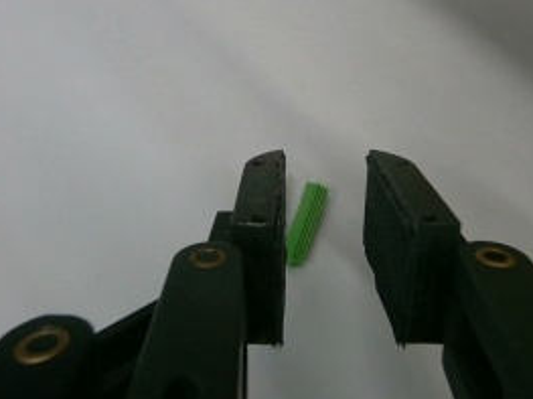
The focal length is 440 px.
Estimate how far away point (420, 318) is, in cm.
7.7
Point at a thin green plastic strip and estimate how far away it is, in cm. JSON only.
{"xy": [313, 205], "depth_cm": 13.4}
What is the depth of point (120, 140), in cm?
14.5
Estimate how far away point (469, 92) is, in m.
0.144
